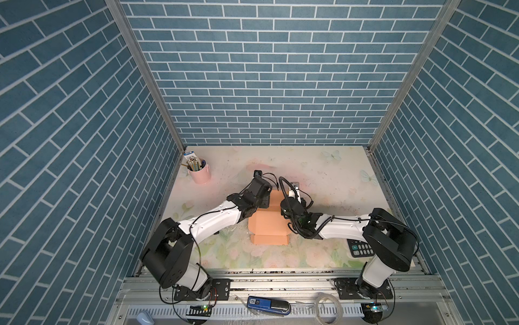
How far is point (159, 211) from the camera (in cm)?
101.2
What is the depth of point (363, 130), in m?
1.18
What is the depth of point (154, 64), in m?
0.88
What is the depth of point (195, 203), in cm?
99.2
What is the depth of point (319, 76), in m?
0.92
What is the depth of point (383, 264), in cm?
49.5
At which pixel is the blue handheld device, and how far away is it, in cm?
(255, 303), 69.2 cm
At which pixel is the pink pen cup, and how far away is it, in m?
(203, 176), 1.042 m
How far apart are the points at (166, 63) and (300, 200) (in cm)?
83.6
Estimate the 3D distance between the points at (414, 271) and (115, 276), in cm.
117.0
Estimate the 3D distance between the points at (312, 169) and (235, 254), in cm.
59.7
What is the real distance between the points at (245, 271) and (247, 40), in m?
0.95
